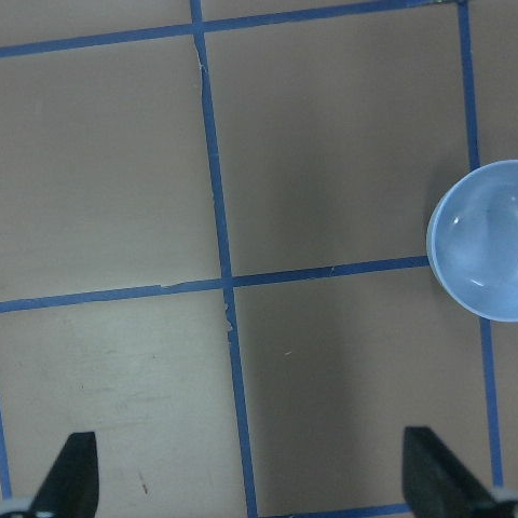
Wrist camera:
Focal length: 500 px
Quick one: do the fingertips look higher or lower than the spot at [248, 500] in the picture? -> In the picture, the fingertips appear higher than the spot at [248, 500].
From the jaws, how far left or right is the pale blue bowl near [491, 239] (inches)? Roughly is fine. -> 10 in to the right, approximately.
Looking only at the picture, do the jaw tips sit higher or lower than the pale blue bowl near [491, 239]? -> In the picture, the jaw tips appear lower than the pale blue bowl near [491, 239].
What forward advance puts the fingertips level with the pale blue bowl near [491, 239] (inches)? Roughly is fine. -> About 12 in along the axis.
